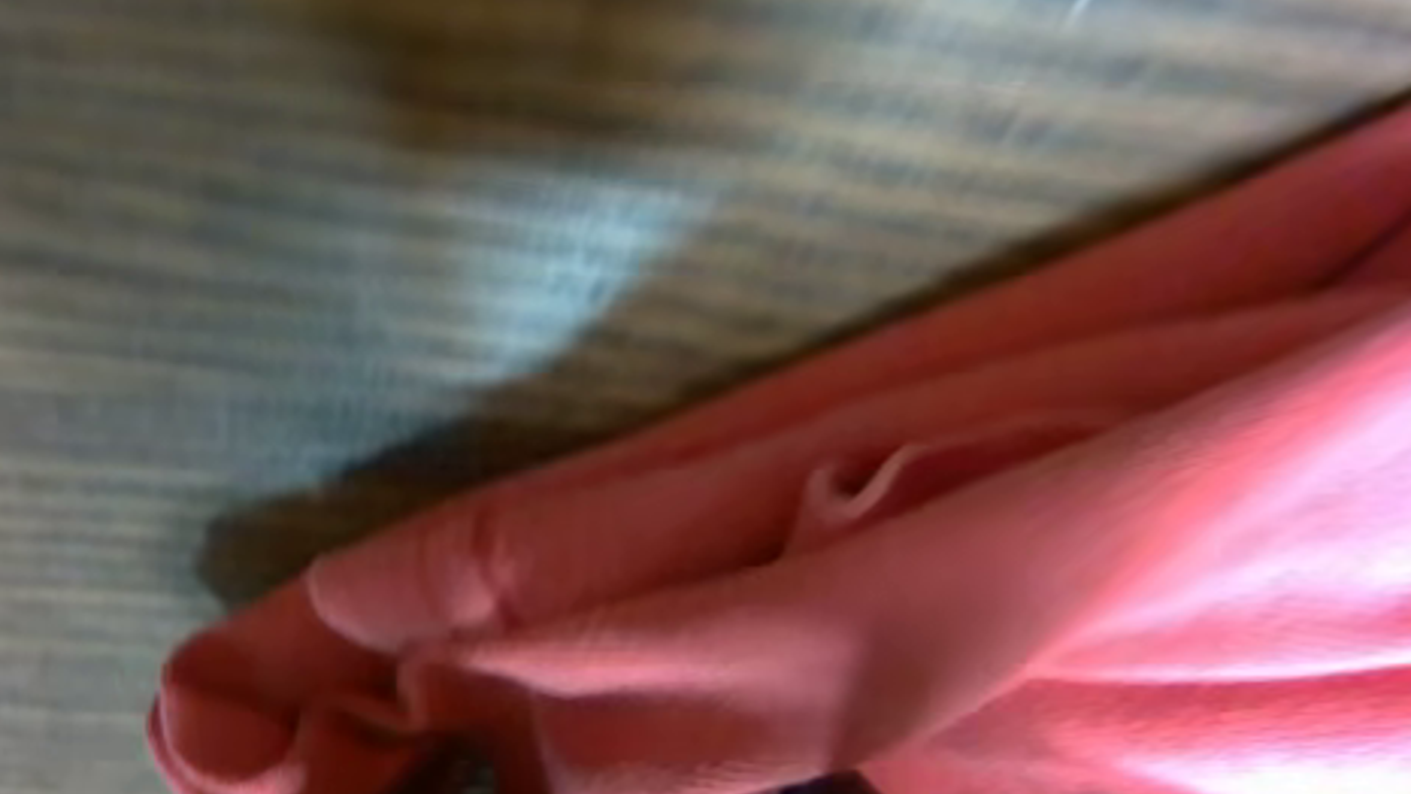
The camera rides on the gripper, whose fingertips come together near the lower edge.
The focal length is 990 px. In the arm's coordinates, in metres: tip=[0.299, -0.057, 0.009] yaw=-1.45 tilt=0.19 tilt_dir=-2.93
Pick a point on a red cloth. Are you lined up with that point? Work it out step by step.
Red cloth: pixel (1127, 559)
Spot straight below the gripper: (632, 783)
Gap right in the image ~ 0.038 m
Gap up in the image ~ 0.033 m
Image right, in the arm's axes = (cos(yaw), sin(yaw)) = (cos(-1.45), sin(-1.45)) = (0.121, -0.993)
Image up, in the arm's axes = (-sin(yaw), cos(yaw)) = (0.993, 0.121)
Move = gap right * image right + gap up * image up = 0.038 * (0.121, -0.993) + 0.033 * (0.993, 0.121) = (0.037, -0.034) m
Goal = tip + move = (0.299, -0.057) + (0.037, -0.034) = (0.336, -0.091) m
Distance to move = sqrt(0.037**2 + (-0.034)**2) = 0.050 m
Lined up (within 0.02 m)? 0.050 >= 0.02, so no
